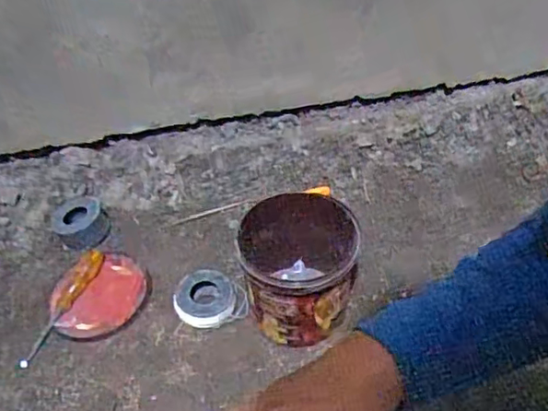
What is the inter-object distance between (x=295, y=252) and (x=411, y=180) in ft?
1.01

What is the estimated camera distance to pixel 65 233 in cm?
95.5

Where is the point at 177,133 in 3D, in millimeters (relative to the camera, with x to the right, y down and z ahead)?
(-173, -130, 1059)

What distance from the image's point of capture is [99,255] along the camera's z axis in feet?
2.95

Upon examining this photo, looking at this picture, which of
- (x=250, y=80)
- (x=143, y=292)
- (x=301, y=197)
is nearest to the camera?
(x=301, y=197)

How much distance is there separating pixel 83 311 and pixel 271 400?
0.66m

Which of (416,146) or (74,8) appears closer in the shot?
(74,8)

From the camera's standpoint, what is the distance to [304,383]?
11.28 inches

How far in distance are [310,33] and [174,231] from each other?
0.40 m

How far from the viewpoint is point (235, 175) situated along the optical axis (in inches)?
41.52

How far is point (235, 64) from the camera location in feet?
3.15

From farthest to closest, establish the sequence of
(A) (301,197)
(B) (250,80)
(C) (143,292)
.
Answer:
(B) (250,80), (C) (143,292), (A) (301,197)

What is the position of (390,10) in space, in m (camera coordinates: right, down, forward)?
(0.189, -0.317, 0.939)

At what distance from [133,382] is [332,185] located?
1.544ft

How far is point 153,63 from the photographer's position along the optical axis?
916 mm

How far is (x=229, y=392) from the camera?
77.6 cm

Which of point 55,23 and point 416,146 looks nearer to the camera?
point 55,23

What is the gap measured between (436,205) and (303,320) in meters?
0.36

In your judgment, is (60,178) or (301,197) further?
(60,178)

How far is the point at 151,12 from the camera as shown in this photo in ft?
2.66

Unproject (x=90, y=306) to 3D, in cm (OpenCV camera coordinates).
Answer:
(-27.1, 15.0, 88.0)

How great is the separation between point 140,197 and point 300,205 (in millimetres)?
351

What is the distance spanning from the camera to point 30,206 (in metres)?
1.05
